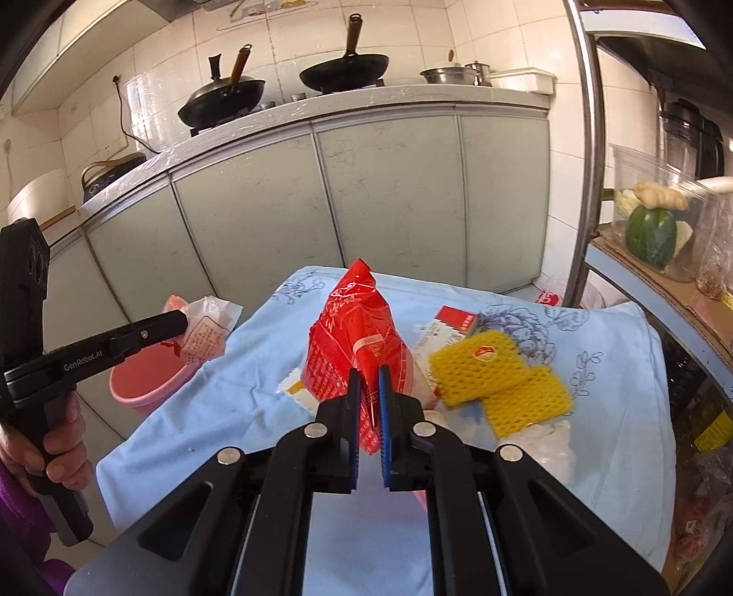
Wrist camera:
red plastic bag visible ... Yes
the blue flowered cloth located at (238,404) depth (from camera) ... 10.2 in
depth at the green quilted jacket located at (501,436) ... Not in this picture
lens-to-pink bin distance ... 15.0 in
